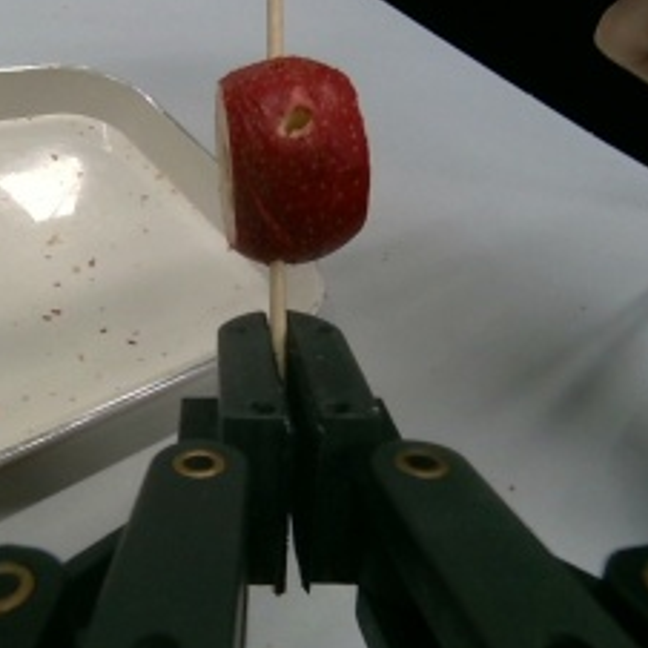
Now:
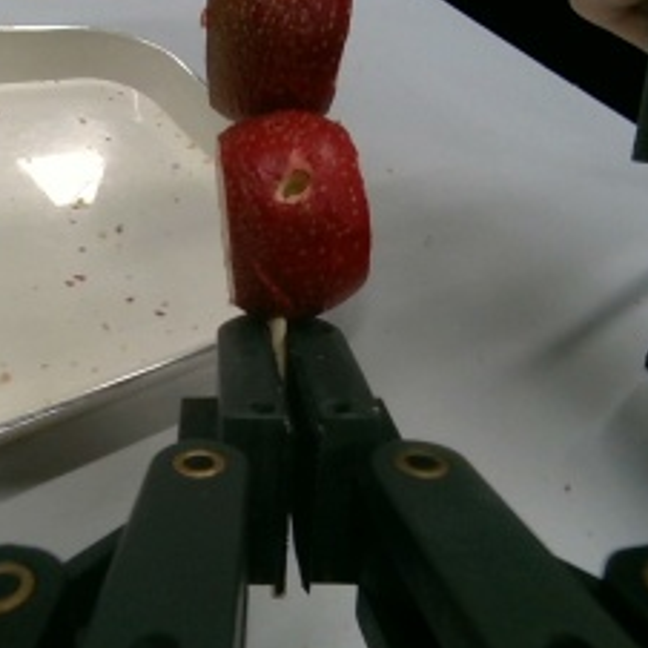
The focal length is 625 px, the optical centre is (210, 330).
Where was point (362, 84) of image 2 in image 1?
hidden
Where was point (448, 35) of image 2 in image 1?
[409, 50]
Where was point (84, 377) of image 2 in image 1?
[62, 407]
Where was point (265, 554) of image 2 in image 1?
on the gripper
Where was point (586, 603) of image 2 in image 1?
on the gripper
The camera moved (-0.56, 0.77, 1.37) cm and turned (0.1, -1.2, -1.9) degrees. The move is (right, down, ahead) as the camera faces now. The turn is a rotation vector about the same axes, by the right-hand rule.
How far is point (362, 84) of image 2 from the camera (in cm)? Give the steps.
In image 1: hidden, so can't triangulate
Estimated depth: about 32.0 cm
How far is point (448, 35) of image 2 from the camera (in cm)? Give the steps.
In image 1: (409, 50)
Lens distortion: small
Without the rotation = (409, 50) rotated by (-0.1, 1.2, 1.9) degrees = (433, 56)
Disparity in y = 56 - 35 = 21 px
Pixels from centre = 56 - 330 = -274 px
Depth = (focal length * move down - pixels from centre * move ahead) / disparity = (625 * 0.77 - (-274) * 1.37) / 21 = (481.25 - (-375.38)) / 21 = 856.63 / 21 = 40.8 cm
